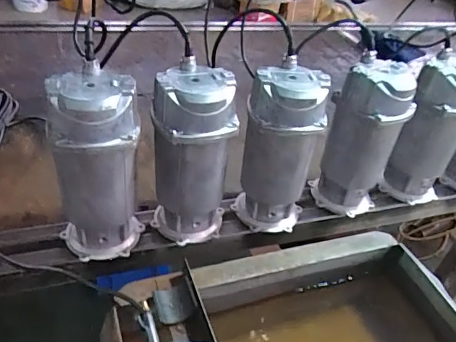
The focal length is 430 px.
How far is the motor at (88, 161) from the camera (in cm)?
67.6
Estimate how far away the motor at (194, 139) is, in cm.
72.9
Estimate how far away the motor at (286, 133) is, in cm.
77.2
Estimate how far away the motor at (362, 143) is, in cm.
83.3
